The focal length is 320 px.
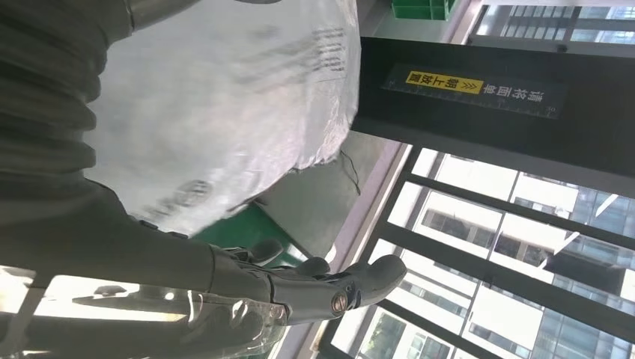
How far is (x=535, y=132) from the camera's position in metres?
0.34

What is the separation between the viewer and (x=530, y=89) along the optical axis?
1.213 ft

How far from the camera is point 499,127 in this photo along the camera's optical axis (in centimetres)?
36.2

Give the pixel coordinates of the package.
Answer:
(225, 96)

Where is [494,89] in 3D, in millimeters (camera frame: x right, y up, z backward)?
(216, 115, -387)

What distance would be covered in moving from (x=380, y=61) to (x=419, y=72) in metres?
0.07

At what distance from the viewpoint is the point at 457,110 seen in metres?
0.39

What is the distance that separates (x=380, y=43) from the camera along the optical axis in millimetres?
488

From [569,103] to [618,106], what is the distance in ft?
0.13

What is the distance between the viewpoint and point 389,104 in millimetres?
430

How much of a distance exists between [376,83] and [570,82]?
22.3 centimetres

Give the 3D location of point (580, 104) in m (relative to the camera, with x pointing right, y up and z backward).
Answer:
(0.280, 0.085, -0.338)

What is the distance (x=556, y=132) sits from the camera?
1.100 feet

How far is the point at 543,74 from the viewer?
37.1 centimetres

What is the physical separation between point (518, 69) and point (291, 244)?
470 millimetres
